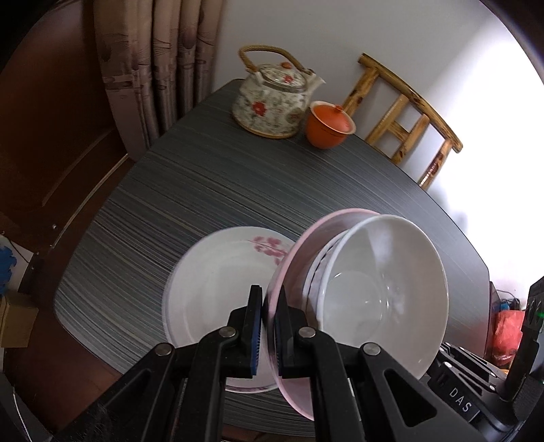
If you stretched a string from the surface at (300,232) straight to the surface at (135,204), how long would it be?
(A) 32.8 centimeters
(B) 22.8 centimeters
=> B
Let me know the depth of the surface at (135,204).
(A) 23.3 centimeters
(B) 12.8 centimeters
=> A
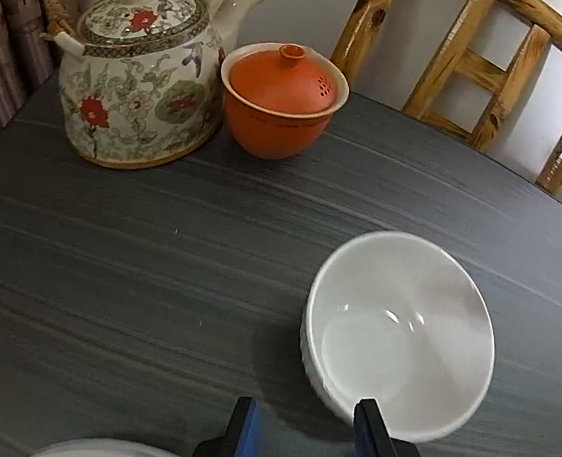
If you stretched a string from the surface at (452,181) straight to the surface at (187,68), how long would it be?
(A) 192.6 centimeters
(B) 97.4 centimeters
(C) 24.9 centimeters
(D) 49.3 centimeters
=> C
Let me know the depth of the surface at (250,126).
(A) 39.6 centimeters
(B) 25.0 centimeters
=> B
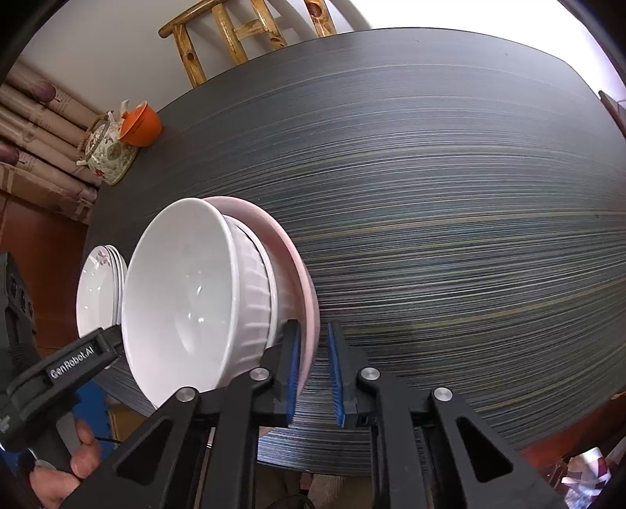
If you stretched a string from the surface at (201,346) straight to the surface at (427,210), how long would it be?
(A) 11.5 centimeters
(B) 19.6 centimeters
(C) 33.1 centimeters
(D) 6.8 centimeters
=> B
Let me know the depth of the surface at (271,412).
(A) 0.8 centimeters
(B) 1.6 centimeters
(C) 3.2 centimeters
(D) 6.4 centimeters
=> D
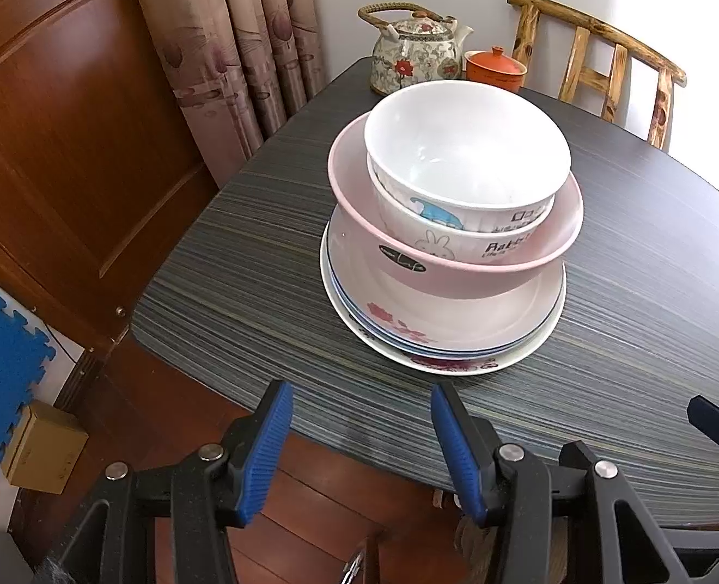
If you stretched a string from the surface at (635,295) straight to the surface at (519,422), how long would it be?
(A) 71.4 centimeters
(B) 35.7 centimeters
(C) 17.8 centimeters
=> C
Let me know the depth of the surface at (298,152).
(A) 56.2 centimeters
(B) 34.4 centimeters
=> B
